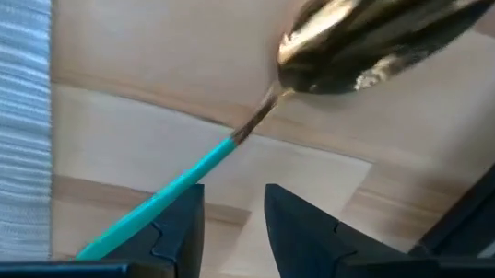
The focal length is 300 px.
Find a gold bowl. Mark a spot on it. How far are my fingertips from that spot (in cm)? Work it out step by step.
Where the fingertips would meet: pixel (238, 195), depth ≈ 10.9 cm
Gold bowl: pixel (371, 33), depth ≈ 7.9 cm
Forward = object depth - fingertip depth = 7.9 - 10.9 = -3.0 cm
Right of the fingertips ≈ 3.3 cm
Down from the fingertips ≈ -4.8 cm
Straight-line distance = √(forward² + right² + down²) = √((-3.0)² + 3.3² + (-4.8)²) = 6.6 cm
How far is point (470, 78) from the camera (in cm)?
9.3
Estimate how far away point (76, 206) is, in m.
0.12
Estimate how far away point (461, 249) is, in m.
0.12
